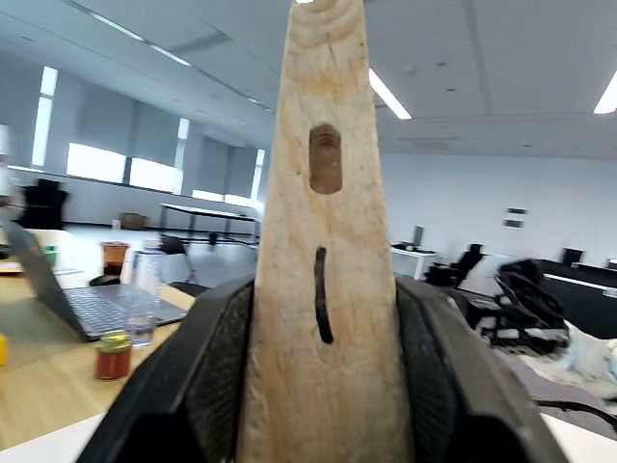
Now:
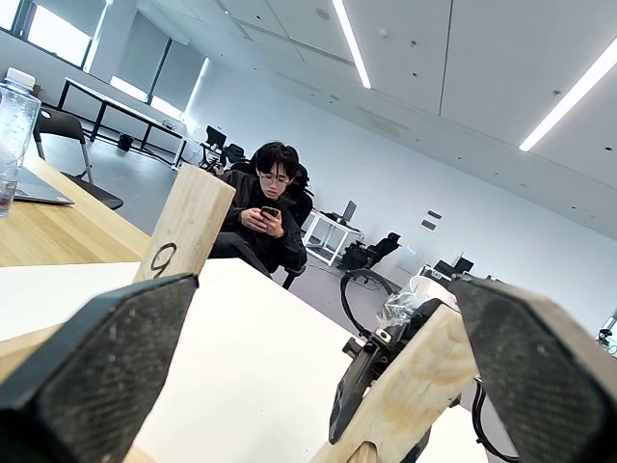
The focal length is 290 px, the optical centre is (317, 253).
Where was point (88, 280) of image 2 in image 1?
hidden
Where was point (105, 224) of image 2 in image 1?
hidden
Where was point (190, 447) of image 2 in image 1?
out of view
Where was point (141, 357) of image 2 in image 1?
on the gripper
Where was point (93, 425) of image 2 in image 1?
on the gripper
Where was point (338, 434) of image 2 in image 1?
out of view
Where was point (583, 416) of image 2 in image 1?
on the gripper
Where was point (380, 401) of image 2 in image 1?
out of view
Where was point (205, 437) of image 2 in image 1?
out of view
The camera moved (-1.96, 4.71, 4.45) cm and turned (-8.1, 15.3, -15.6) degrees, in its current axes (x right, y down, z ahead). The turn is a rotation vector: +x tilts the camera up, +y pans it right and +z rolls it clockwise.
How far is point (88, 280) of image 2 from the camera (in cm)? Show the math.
Match in image 1: hidden, so can't triangulate
Depth ≈ 40.2 cm
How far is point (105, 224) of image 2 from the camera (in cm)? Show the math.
Match in image 1: hidden, so can't triangulate
Depth ≈ 58.8 cm
